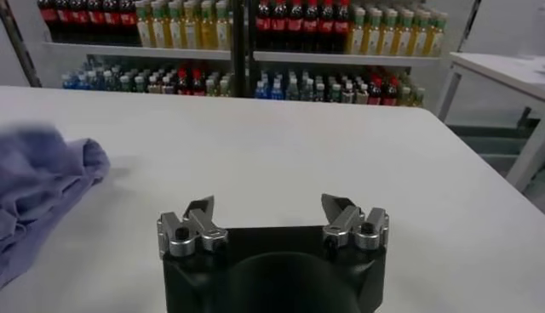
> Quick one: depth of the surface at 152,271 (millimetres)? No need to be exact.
~258 mm.
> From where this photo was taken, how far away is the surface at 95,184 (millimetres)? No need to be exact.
~355 mm.
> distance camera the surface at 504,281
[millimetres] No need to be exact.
~260 mm.
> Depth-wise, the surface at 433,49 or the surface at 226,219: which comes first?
The surface at 226,219.
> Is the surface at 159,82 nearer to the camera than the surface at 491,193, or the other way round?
The surface at 491,193.
